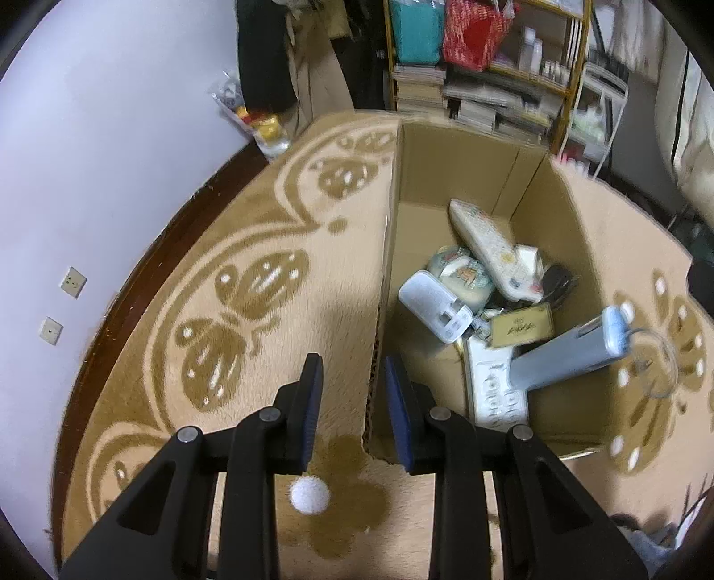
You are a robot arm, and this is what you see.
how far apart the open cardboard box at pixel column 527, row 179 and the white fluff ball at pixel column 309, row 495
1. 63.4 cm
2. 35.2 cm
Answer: 2.
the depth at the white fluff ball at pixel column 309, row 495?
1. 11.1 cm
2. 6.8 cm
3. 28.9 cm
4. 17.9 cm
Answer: 4.
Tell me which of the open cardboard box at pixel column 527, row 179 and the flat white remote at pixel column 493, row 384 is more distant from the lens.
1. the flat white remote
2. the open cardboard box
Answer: 2.
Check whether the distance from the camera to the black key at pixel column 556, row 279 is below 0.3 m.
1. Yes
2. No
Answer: 1.
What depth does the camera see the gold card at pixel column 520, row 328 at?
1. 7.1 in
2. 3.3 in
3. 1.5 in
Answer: 1.
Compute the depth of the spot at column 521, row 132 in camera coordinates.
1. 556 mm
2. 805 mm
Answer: 2.
